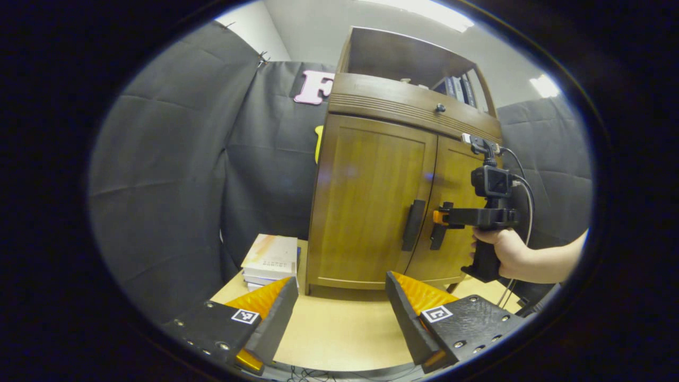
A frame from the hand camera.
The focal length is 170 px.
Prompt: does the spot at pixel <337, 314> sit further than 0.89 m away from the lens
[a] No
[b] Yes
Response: a

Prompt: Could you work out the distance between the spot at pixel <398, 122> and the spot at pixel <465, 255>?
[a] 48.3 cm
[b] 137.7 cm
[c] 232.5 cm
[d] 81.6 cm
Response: a

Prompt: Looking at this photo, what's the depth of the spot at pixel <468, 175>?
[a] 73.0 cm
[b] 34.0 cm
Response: b

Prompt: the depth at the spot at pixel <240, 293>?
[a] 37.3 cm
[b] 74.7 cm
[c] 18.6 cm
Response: a

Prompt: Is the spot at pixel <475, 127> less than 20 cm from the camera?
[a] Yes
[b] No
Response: b

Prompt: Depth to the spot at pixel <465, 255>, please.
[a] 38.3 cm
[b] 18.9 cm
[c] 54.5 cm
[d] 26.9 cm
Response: a

